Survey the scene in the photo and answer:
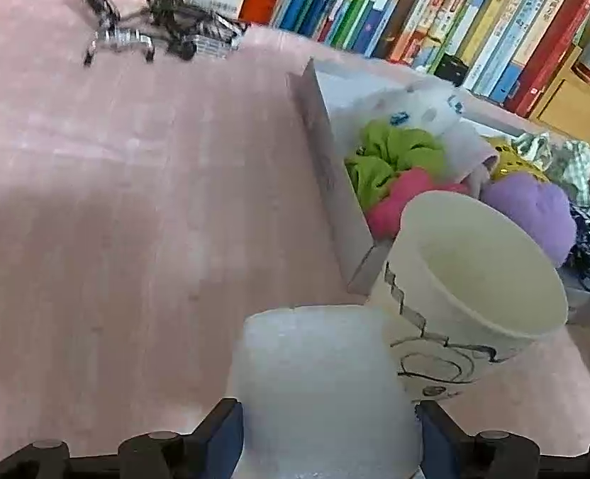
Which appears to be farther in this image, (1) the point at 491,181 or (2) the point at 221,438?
(1) the point at 491,181

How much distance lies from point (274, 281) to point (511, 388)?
0.475ft

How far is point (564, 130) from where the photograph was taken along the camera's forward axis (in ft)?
2.141

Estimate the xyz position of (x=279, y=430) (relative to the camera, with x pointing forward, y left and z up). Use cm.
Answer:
(13.2, 0.4, -5.0)

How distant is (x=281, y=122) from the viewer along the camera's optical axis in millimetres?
384

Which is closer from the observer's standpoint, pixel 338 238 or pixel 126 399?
pixel 126 399

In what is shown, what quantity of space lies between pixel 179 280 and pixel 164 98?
0.167 m

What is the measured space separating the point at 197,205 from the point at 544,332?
190mm

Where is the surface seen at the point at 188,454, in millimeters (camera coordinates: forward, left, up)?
(99, 22, -43)

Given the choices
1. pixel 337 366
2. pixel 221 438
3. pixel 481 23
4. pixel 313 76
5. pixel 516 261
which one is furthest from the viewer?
pixel 481 23

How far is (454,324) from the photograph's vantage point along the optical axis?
0.170 m

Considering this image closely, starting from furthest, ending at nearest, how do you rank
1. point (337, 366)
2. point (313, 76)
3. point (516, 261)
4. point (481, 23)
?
1. point (481, 23)
2. point (313, 76)
3. point (516, 261)
4. point (337, 366)

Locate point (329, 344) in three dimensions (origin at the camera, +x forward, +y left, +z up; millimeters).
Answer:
(151, -10, -30)

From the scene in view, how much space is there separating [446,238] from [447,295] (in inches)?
2.17

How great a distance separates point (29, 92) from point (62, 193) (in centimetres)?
10.7

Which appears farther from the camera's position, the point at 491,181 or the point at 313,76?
the point at 313,76

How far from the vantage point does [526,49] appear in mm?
609

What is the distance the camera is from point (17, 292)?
20.7cm

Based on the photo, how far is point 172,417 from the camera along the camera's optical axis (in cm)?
19.4

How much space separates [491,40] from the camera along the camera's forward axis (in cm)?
60.5

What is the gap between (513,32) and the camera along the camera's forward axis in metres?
0.595

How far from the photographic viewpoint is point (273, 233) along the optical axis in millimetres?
293

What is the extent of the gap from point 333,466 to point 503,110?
0.595m
